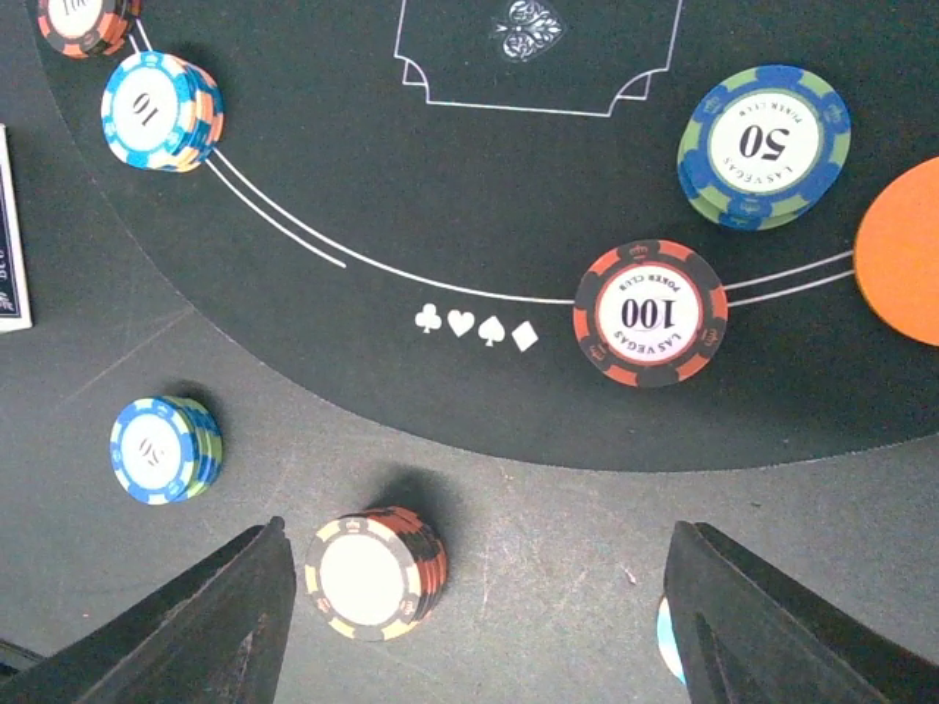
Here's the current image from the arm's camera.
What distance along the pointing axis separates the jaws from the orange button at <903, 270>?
0.070 meters
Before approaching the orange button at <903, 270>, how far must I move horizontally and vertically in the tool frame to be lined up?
Right 0.108 meters and up 0.028 meters
